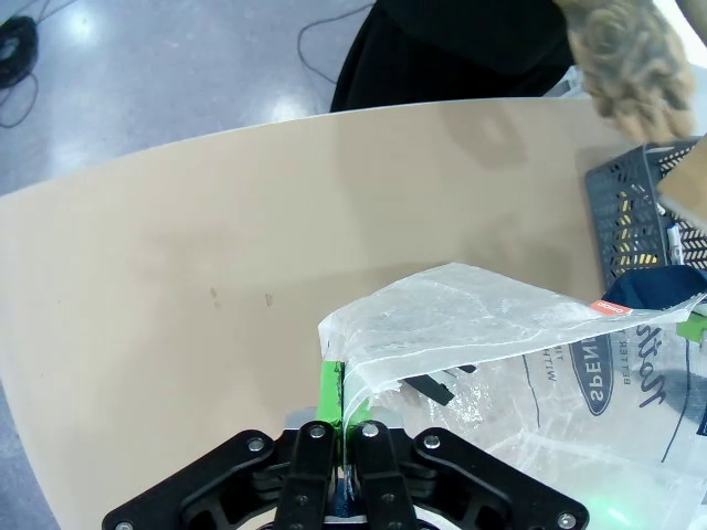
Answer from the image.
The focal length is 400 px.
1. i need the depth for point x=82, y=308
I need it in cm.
From where the picture was taken, point x=82, y=308 is about 38 centimetres away.
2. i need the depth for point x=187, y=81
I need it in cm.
From where the picture was taken, point x=187, y=81 is about 131 centimetres away.
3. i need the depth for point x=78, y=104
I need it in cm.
From where the picture was taken, point x=78, y=104 is about 125 centimetres away.
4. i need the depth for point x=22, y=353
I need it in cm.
From where the picture was taken, point x=22, y=353 is about 36 centimetres away.
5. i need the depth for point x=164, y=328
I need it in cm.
From where the picture was taken, point x=164, y=328 is about 39 centimetres away.
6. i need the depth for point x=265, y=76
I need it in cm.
From where the picture was taken, point x=265, y=76 is about 136 centimetres away.
